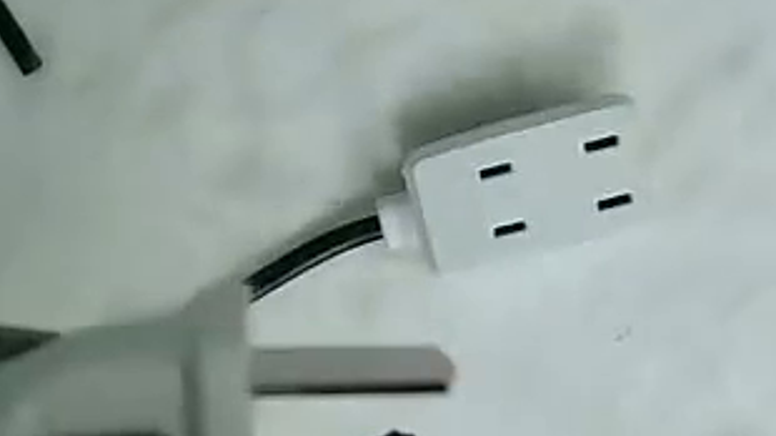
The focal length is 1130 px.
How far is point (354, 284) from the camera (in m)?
0.245
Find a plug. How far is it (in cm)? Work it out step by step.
Position in the image: (536, 181)
Endpoints: (382, 216), (631, 160)
Apparent size = √((631 − 382)² + (216 − 160)²) = 255 px
Actual size ≈ 5.4 cm
Depth = focal length × actual size ÷ apparent size = 1130 × 5.4 ÷ 255 = 23.9 cm
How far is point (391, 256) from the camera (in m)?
0.246
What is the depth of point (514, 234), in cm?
23.8
